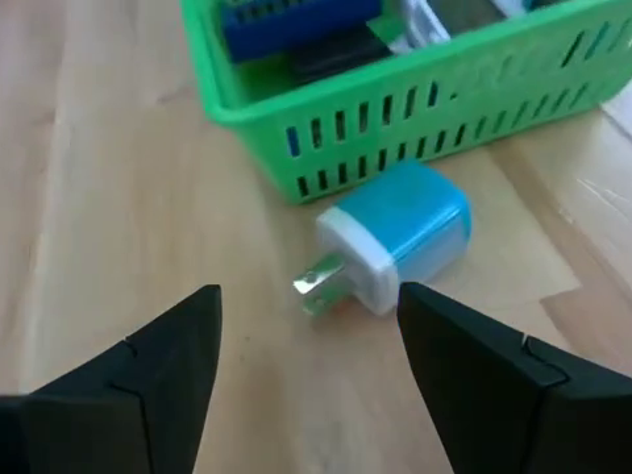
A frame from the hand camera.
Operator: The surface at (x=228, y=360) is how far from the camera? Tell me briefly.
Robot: Close to 132mm.
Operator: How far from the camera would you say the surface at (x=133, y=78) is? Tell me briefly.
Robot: I'd estimate 221mm.
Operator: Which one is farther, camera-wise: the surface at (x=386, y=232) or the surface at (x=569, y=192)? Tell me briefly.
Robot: The surface at (x=569, y=192) is deeper.
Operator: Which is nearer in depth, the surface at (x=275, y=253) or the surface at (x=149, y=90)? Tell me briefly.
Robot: The surface at (x=275, y=253) sits closer.
